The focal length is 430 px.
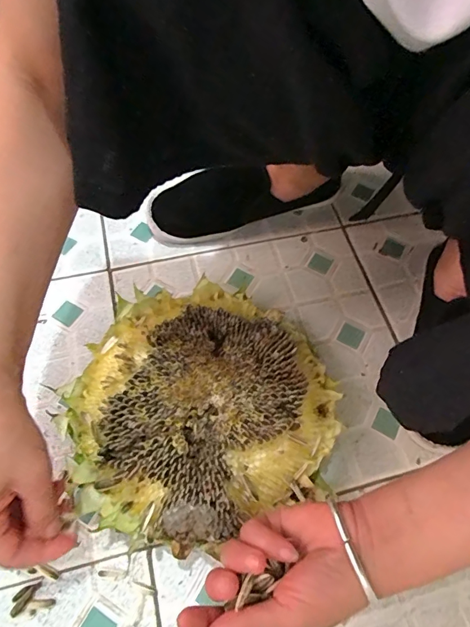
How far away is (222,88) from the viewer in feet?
0.74

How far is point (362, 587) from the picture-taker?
0.837 feet

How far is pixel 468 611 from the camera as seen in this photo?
0.36 m

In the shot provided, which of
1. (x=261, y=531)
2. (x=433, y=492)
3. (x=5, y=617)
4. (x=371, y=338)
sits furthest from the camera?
(x=371, y=338)

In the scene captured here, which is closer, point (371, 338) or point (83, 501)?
point (83, 501)

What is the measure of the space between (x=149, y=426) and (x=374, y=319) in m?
0.28

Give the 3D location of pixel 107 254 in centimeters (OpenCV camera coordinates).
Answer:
(-15.4, -7.2, 51.6)

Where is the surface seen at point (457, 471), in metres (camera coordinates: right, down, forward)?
(0.135, 0.096, 0.259)

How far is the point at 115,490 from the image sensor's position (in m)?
0.37

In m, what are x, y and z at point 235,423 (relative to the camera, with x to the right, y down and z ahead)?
(0.000, 0.093, 0.361)

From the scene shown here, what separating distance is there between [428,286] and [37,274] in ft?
1.26

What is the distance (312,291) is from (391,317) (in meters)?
0.09

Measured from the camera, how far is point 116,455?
35.1cm

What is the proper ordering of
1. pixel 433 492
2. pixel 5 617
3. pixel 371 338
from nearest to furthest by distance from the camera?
pixel 433 492
pixel 5 617
pixel 371 338

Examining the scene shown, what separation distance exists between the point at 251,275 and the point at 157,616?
0.34 metres

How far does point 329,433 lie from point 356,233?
27.2cm

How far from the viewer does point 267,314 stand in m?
0.45

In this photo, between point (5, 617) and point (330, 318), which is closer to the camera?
point (5, 617)

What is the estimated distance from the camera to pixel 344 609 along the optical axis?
0.26 meters

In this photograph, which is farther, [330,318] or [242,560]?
[330,318]

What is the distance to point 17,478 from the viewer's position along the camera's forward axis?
0.940 feet

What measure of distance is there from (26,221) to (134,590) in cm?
30.9

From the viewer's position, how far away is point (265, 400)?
1.215 ft
